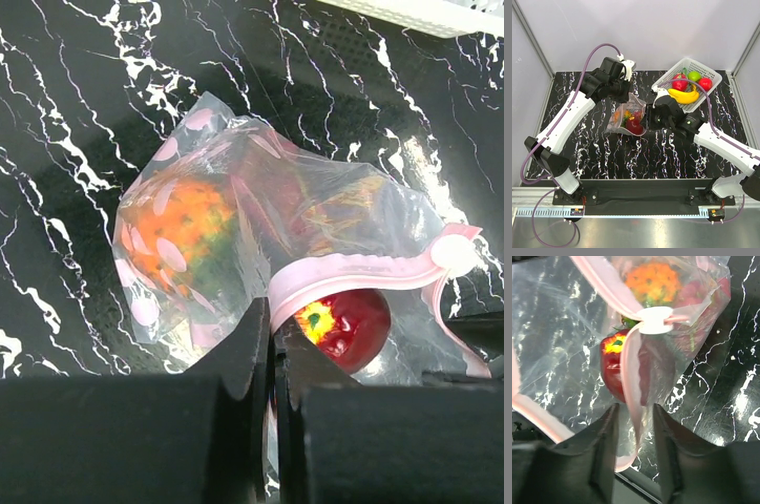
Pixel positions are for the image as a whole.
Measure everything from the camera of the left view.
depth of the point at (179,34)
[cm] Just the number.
40.2

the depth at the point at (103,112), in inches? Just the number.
16.0

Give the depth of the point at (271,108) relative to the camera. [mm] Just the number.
412

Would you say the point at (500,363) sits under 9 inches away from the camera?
no

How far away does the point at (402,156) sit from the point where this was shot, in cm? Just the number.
42.2

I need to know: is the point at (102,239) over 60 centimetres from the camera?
no

